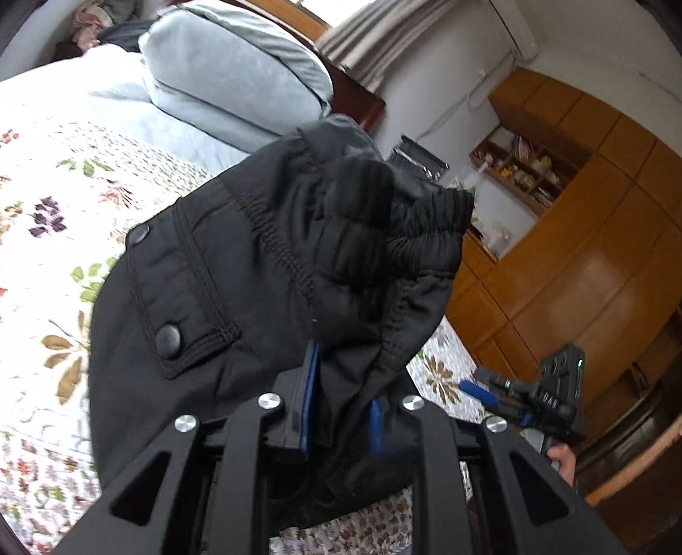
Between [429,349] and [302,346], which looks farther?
[429,349]

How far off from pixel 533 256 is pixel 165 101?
7.148 ft

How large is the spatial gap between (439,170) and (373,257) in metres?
1.47

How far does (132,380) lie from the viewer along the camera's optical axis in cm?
11.0

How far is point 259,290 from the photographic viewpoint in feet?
0.44

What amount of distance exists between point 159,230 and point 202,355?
0.09m

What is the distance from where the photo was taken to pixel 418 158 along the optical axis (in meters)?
1.49

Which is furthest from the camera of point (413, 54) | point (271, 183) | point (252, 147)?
point (413, 54)

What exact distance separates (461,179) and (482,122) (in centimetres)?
73.2

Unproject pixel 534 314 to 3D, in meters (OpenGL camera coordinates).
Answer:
(1.278, -0.234, -1.490)

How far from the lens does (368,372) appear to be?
0.365 feet

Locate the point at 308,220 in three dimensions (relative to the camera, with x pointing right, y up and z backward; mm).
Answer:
(-18, 31, -147)

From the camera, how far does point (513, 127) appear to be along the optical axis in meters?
2.21

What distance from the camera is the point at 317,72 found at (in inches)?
33.27

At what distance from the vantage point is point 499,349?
1606mm

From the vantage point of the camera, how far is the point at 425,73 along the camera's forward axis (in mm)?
1794

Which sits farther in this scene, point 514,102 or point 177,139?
point 514,102

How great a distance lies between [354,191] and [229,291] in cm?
7.9

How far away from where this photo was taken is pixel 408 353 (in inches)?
4.46

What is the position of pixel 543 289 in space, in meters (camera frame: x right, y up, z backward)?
(1.348, -0.072, -1.481)

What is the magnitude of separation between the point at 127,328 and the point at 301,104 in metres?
0.95

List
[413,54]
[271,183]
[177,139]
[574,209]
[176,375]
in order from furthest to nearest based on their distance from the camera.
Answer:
[413,54], [574,209], [177,139], [271,183], [176,375]

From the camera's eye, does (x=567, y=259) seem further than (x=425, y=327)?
Yes
